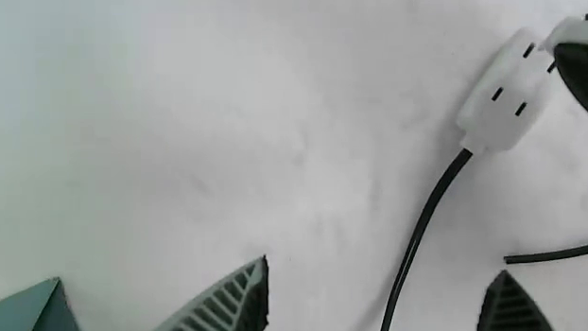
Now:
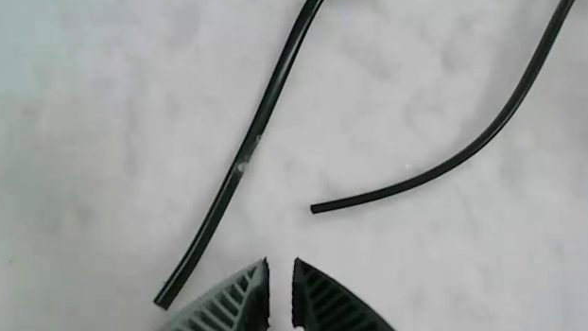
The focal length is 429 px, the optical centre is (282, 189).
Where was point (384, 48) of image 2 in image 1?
[554, 148]
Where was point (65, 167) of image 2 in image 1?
[317, 205]
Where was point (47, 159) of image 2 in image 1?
[304, 198]
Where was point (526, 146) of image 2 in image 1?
out of view
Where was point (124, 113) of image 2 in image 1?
[359, 173]
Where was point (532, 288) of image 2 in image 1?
out of view
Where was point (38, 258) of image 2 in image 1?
[297, 261]
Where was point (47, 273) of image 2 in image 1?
[304, 271]
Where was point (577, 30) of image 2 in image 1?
out of view
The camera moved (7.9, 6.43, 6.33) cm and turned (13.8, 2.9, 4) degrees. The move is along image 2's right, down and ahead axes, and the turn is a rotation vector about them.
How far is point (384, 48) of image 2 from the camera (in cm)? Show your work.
In image 1: (554, 148)
Lens distortion: small
Without the rotation = (554, 148) rotated by (-13.8, -2.9, -4) degrees = (525, 234)
Shift in y = 234 - 48 = 186 px
Pixels from centre = 234 - 189 = 45 px
Depth = (focal length * move down - pixels from centre * move ahead) / shift = (429 * 6.43 - 45 * 6.33) / 186 = (2758.47 - 284.85) / 186 = 2473.62 / 186 = 13.3 cm
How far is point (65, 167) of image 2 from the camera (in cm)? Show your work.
In image 1: (317, 205)
Lens distortion: small
Without the rotation = (317, 205) rotated by (-13.8, -2.9, -4) degrees = (301, 309)
Shift in x = 301 - 65 = 236 px
Pixels from centre = 301 - 282 = 19 px
Depth = (focal length * move right - pixels from centre * move ahead) / shift = (429 * 7.9 - 19 * 6.33) / 236 = (3389.1 - 120.27) / 236 = 3268.83 / 236 = 13.9 cm
